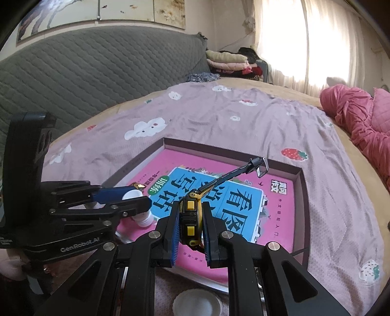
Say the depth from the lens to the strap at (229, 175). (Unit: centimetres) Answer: Its depth is about 14 cm.
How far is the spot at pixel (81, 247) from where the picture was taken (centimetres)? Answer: The depth is 7 cm.
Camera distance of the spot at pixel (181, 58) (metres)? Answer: I'd say 1.10 m.
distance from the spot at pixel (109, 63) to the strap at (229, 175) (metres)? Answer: They're about 0.90 m apart.
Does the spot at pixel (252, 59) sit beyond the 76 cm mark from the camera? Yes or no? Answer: Yes.
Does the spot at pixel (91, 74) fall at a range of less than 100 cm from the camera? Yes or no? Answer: Yes.
